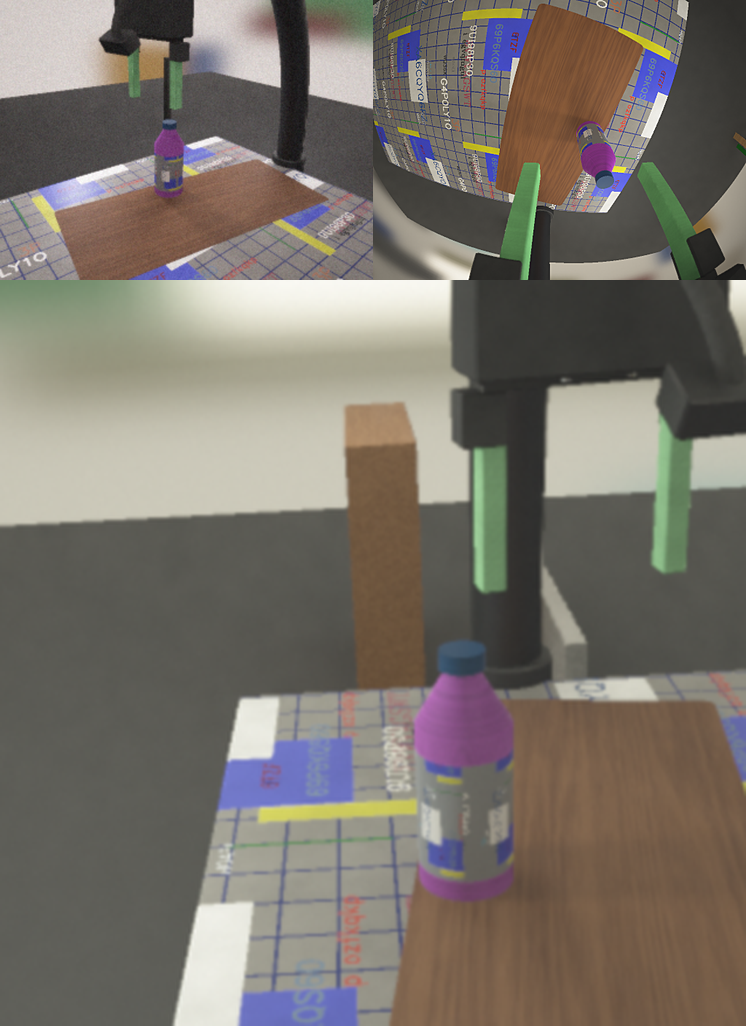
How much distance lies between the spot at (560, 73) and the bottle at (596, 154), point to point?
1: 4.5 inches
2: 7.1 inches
2
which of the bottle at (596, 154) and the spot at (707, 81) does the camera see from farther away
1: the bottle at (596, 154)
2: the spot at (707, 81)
2
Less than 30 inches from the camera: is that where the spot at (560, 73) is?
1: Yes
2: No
1
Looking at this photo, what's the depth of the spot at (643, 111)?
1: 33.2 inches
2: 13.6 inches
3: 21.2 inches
2
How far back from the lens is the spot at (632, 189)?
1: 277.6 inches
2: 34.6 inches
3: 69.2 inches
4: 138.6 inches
3
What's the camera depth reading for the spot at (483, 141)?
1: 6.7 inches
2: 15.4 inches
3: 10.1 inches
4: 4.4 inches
2
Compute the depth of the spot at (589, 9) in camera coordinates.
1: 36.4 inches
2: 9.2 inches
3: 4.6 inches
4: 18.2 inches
2
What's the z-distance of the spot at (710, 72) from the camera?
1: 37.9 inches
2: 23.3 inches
1
